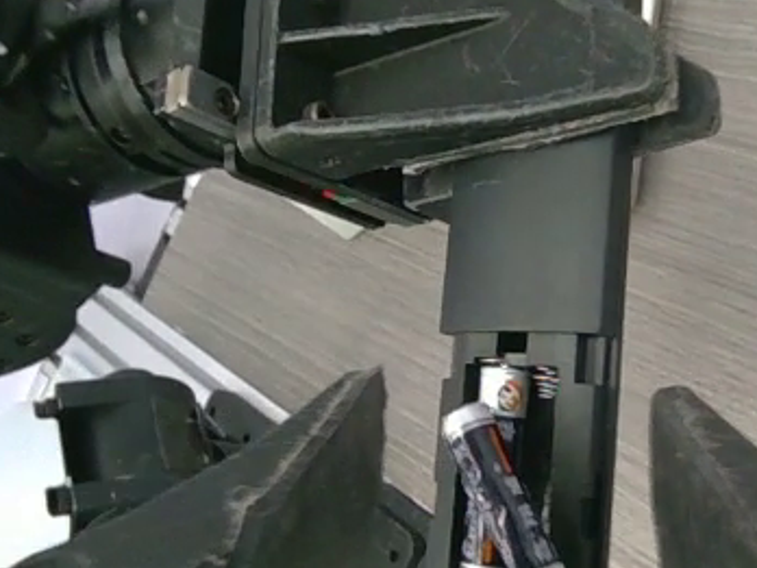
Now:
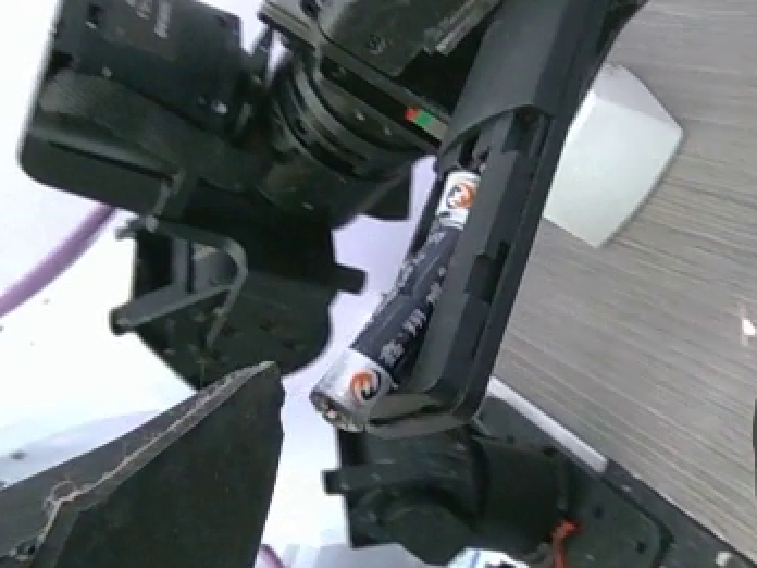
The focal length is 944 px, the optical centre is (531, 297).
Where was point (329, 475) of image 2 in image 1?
[54, 493]
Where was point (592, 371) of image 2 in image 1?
[340, 368]
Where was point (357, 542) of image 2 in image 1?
hidden
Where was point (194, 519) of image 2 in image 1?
on the gripper
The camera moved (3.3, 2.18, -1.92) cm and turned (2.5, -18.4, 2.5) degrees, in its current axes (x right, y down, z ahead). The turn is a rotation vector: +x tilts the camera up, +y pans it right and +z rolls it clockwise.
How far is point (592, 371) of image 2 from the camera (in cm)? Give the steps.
Same point in image 1: (340, 368)
Lens distortion: small
Without the rotation = (340, 368) rotated by (-2.5, 18.4, -2.5) degrees = (650, 410)
Parallax in x = 650 - 592 = 58 px
Pixels from centre = 650 - 531 = 119 px
Depth = (focal length · move right - pixels from centre · move ahead) / parallax = (944 · 3.3 - 119 · (-1.92)) / 58 = (3115.2 - (-228.48)) / 58 = 3343.68 / 58 = 57.6 cm
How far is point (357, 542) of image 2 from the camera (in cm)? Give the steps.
Same point in image 1: hidden, so can't triangulate
Depth ≈ 48.2 cm
